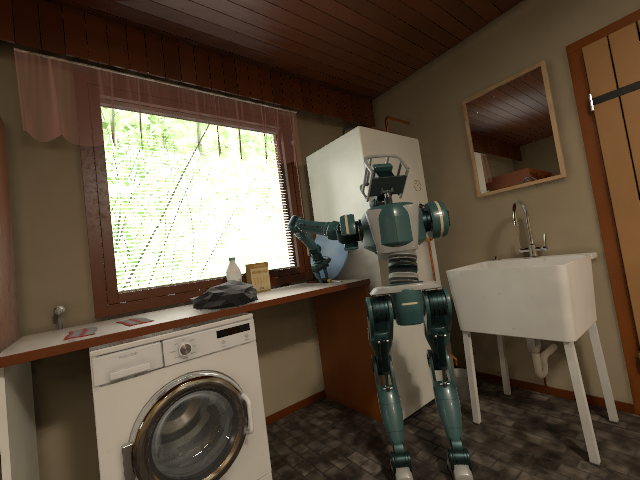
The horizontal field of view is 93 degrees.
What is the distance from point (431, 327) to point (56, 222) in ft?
6.07

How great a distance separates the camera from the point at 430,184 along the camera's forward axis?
2.44 meters

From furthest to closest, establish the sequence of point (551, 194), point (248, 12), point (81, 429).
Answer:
point (551, 194) > point (248, 12) > point (81, 429)

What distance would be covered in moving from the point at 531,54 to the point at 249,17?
1.69 metres

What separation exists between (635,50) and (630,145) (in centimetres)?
45.3

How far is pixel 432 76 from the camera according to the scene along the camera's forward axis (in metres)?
2.36

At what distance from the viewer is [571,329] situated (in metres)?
1.32

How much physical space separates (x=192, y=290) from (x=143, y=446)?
87.6 centimetres

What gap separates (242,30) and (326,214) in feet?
4.04

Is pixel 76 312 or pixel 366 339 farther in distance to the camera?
pixel 366 339

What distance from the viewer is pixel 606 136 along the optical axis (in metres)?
1.59

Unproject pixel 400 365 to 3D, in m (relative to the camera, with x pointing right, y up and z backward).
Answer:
(0.484, -0.754, -1.832)

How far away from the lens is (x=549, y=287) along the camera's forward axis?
53.21 inches

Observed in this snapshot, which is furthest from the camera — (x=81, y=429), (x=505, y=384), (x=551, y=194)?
(x=505, y=384)

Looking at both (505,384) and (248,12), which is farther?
(505,384)

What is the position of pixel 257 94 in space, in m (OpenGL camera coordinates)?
(-0.431, 1.004, -2.102)

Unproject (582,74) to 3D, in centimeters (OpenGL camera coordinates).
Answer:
(143.1, 90.2, -166.2)

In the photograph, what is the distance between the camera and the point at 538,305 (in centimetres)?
139.4

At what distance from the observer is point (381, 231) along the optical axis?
138.3 cm

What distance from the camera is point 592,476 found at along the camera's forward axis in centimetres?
124.1

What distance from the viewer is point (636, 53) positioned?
1483mm

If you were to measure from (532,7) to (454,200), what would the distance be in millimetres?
1221
